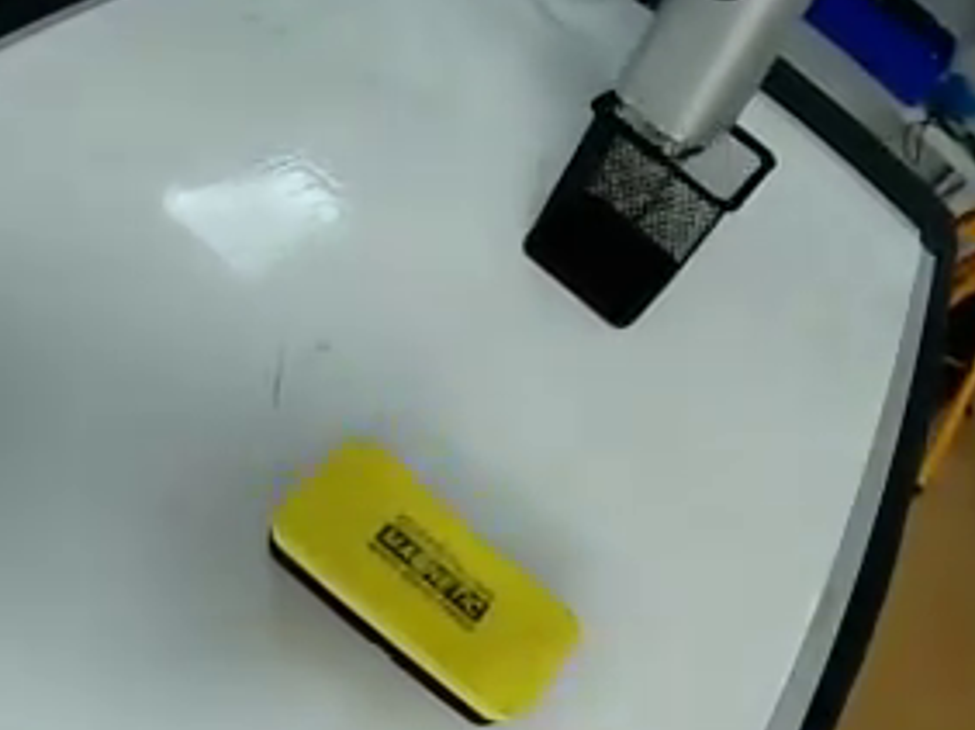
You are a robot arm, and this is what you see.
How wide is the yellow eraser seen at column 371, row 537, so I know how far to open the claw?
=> Close to 5.1 centimeters.
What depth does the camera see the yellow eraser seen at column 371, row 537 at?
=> Around 24.5 centimeters.
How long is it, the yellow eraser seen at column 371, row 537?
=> Somewhere around 10.9 centimeters.
